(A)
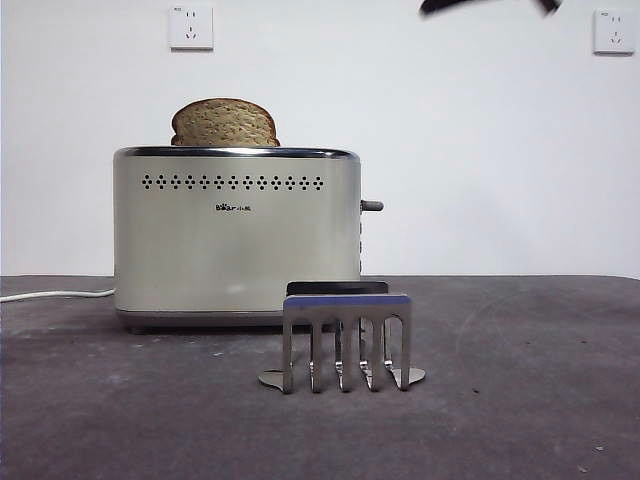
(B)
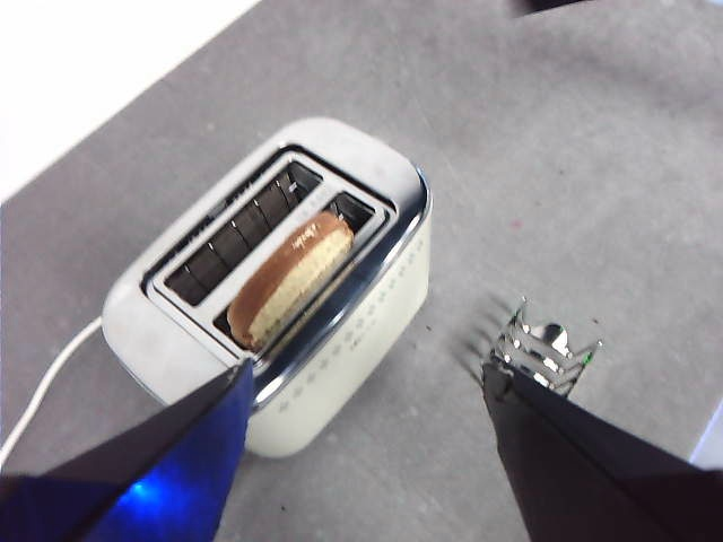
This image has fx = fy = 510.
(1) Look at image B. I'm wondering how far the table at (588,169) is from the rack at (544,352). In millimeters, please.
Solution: around 235 millimeters
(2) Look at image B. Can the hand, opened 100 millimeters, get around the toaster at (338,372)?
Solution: no
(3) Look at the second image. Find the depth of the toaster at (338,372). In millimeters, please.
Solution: around 405 millimeters
